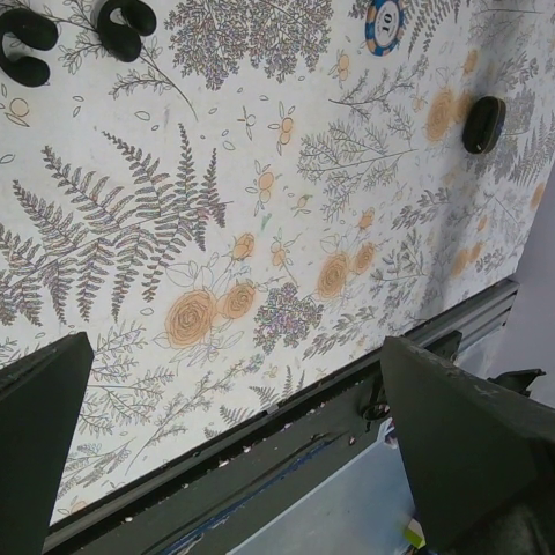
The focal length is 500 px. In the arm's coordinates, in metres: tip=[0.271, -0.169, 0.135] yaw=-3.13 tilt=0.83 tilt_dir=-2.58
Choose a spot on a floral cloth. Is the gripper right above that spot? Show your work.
Floral cloth: pixel (219, 202)
Where the gripper would land: (52, 231)
Offset right in the image ≈ 0.101 m
Offset up in the image ≈ -0.007 m (as if seen from straight overhead; perspective puts the point's pixel above the landing spot)
Image right, in the arm's axes = (cos(yaw), sin(yaw)) = (cos(-3.13), sin(-3.13)) = (-1.000, -0.012)
Image up, in the arm's axes = (-sin(yaw), cos(yaw)) = (0.012, -1.000)
Move = offset right × image right + offset up × image up = 0.101 × (-1.000, -0.012) + (-0.007) × (0.012, -1.000) = (-0.101, 0.006) m
Goal = tip + move = (0.271, -0.169) + (-0.101, 0.006) = (0.170, -0.163) m
Length of the move = √((-0.101)² + 0.006²) = 0.101 m
Lined up (within 0.02 m)? 0.101 ≥ 0.02, so no
